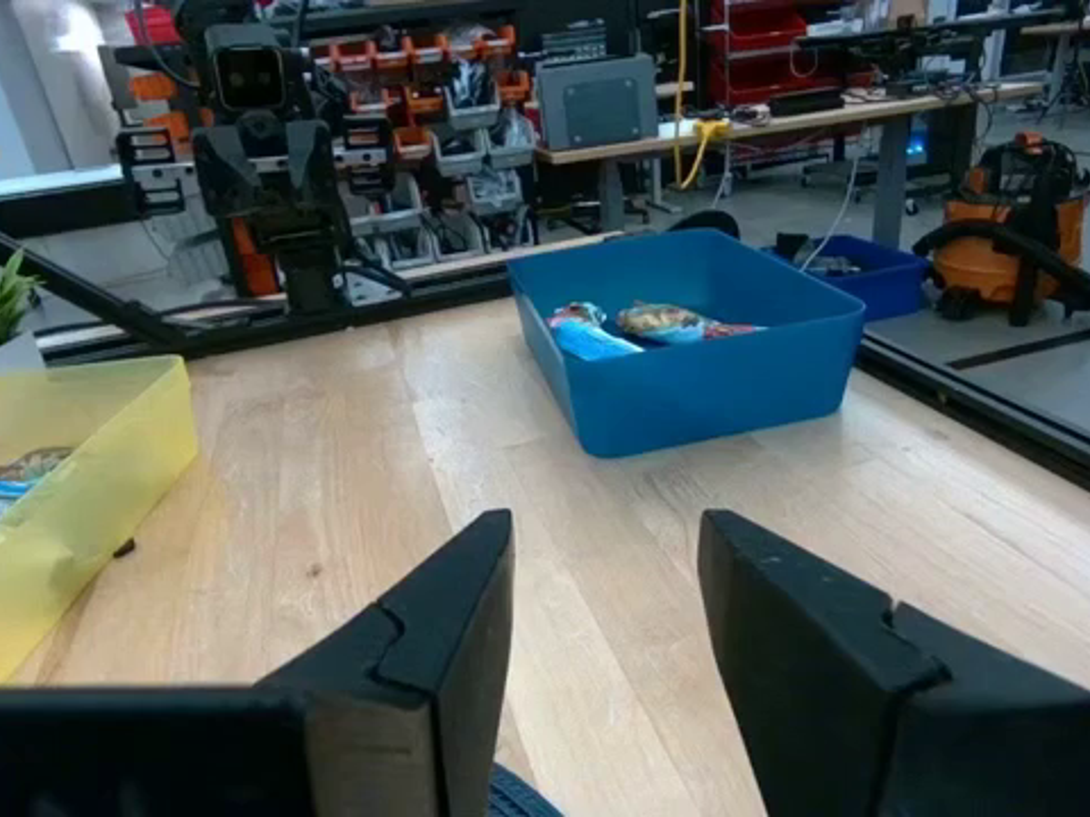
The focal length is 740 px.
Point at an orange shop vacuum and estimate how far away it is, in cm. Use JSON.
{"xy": [1004, 248], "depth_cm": 233.8}
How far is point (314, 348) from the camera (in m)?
0.706
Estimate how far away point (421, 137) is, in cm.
205.7
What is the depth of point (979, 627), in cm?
29.5
